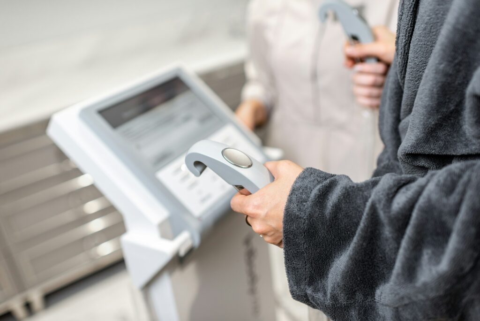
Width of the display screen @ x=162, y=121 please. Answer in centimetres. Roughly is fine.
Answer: 18 cm or so.
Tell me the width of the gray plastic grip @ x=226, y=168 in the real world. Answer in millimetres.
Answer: Maybe 39 mm.
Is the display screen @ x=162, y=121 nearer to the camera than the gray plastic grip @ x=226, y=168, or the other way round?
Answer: Should be the gray plastic grip.
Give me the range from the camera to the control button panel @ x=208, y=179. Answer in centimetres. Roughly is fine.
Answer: Depth: 105 cm.
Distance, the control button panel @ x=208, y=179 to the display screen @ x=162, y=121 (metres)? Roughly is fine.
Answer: The distance is about 0.12 m.
